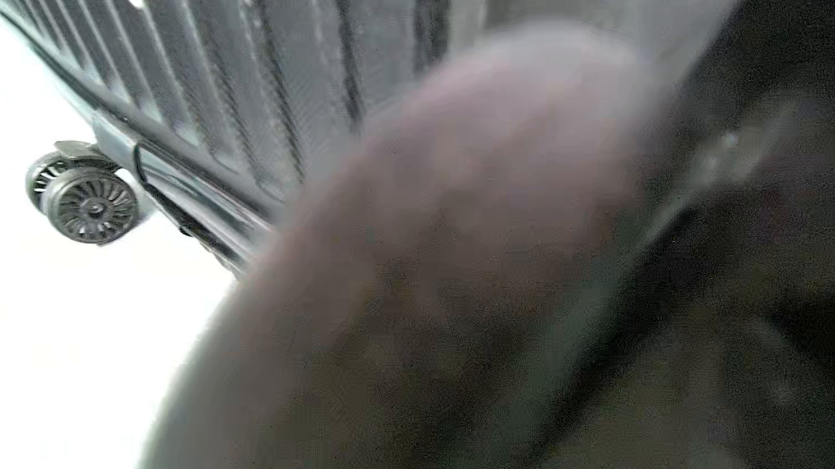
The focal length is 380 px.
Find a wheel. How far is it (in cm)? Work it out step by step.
Pixel: (87, 201)
Endpoints: (90, 167), (90, 243)
Size in pixels = 243 − 167 = 76 px
Actual size ≈ 5.1 cm
Depth = focal length × actual size ÷ size in pixels = 380 × 5.1 ÷ 76 = 25.5 cm
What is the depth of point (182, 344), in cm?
23.7
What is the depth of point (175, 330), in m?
0.243
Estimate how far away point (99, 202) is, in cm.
27.3
